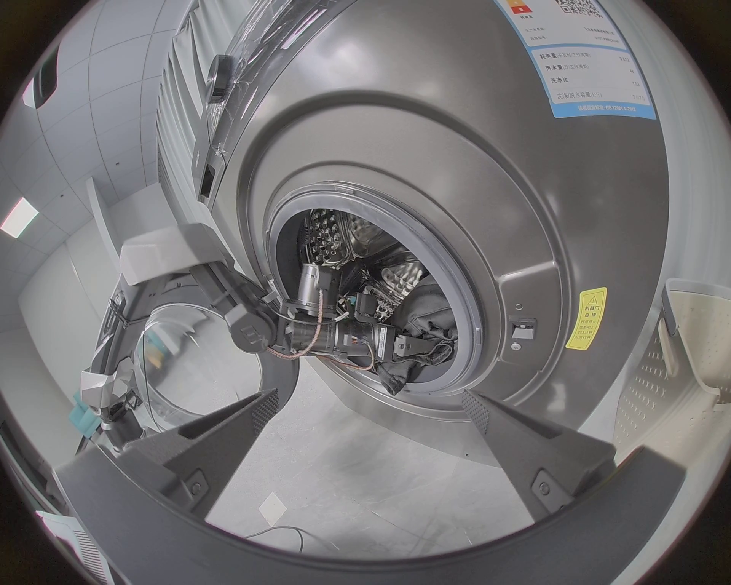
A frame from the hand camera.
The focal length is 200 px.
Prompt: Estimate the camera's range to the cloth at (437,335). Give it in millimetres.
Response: About 296 mm

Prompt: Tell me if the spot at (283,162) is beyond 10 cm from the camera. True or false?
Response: True

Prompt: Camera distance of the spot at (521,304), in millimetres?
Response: About 120 mm

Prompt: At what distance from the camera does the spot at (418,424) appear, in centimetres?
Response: About 35.9 cm

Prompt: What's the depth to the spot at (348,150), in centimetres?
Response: About 12.7 cm

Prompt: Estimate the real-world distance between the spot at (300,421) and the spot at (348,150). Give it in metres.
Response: About 0.852 m

